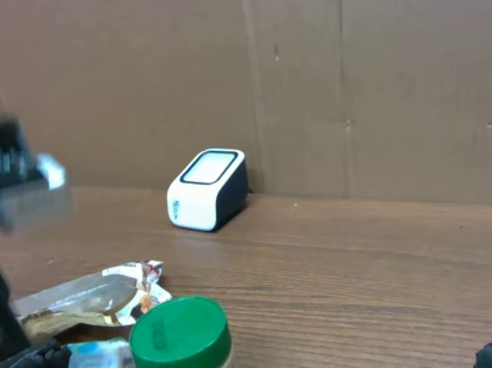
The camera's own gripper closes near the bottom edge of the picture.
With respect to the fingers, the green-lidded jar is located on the left.
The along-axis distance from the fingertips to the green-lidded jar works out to 5.3in.
